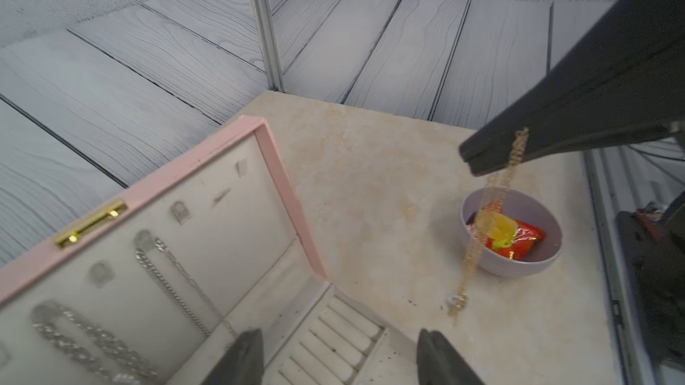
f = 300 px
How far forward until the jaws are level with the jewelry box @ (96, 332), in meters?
Looking down the gripper's axis, the fingertips are behind the jewelry box @ (96, 332) by 0.043 meters.

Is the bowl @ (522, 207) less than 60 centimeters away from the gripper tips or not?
yep

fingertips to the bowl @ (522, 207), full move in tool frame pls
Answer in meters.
In the gripper's frame, the offset from the fingertips to the bowl @ (522, 207) is 0.249 meters to the right, 0.126 meters down and 0.262 meters forward.

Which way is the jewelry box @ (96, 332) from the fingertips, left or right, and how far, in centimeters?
Relative to the jaws, the side-to-side position of the jewelry box @ (96, 332) is 12.7 centimeters to the left.

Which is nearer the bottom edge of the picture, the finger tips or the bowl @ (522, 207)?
The finger tips are nearer the bottom of the picture than the bowl @ (522, 207).

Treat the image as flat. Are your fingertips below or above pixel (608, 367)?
The fingertips appear above pixel (608, 367) in the image.

